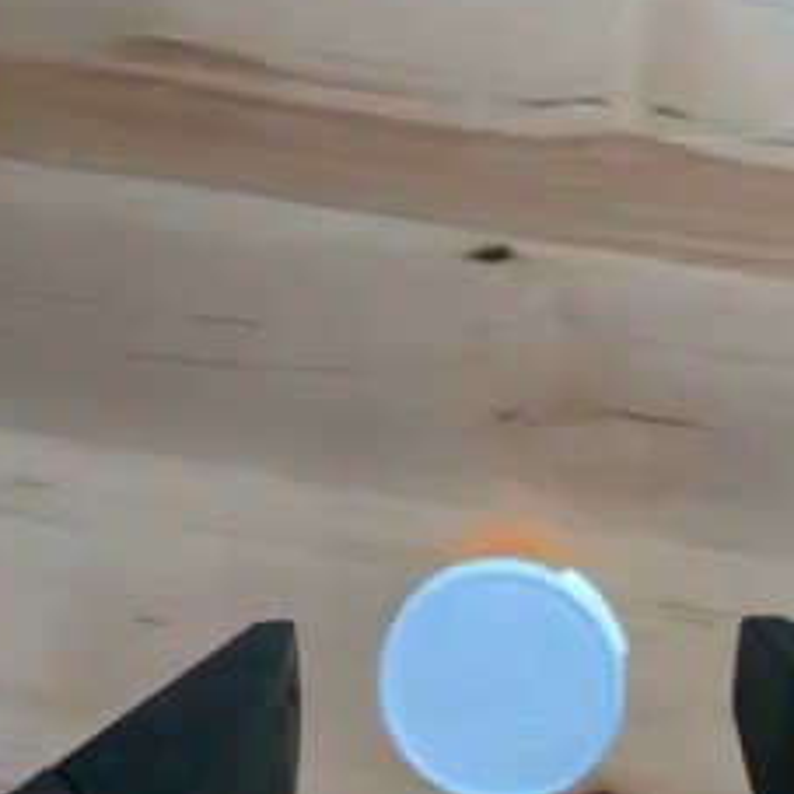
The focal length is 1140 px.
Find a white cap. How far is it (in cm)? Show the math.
Pixel: (501, 645)
Edges: (382, 674), (623, 687)
Span in pixels = √((623 - 382)² + (687 - 674)²) = 241 px
Physical span ≈ 2.6 cm
Distance from the camera = focal length · physical span / span in pixels = 1140 · 2.6 / 241 = 12.3 cm
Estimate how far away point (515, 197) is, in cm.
18.8
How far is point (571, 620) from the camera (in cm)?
12.4
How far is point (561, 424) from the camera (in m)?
0.189
